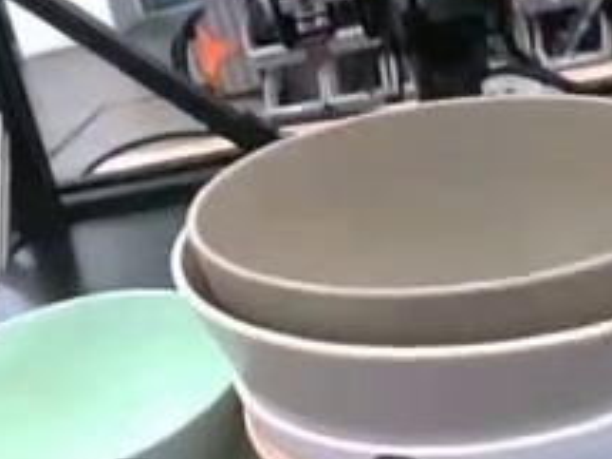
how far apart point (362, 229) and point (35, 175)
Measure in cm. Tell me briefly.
Roughly 41.1 centimetres.
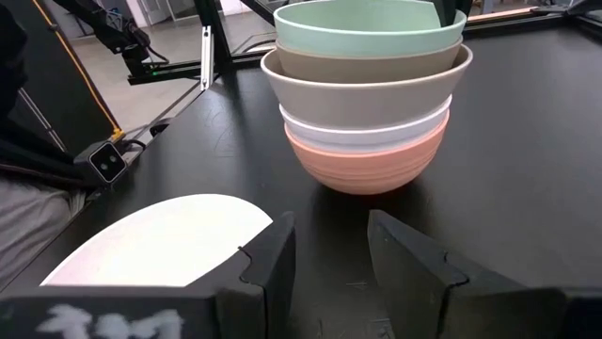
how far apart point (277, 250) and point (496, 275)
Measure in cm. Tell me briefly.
Roughly 4.7 centimetres.
